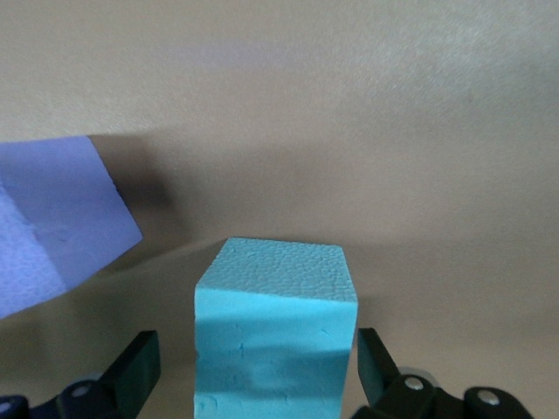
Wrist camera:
Query: Please tell me the depth of the light blue block at (275,336) as seen from the camera. Don't use digits.
Result: five inches
Query: Need depth of the point at (502,119) from the camera. Don't use digits.
Result: six inches
Query: Is it the case that the point at (305,393) is closer to the camera than the point at (151,271)?
Result: yes
Query: Could you estimate how far the point at (531,38) is from the camera? Don't use digits.
Result: six inches
Query: Work out how far the point at (480,295) is from the camera's viewpoint. Don't use digits.
Result: seven inches
Query: Tell me: the point at (544,91) or the point at (166,405), which is nearer the camera?
Result: the point at (544,91)
Query: How far is the point at (480,295) from the light blue block at (275,336)? Don't use digits.
Result: five inches
Query: how far is it the point at (531,38) to the point at (151,271)
Don't use digits.
Result: eight inches
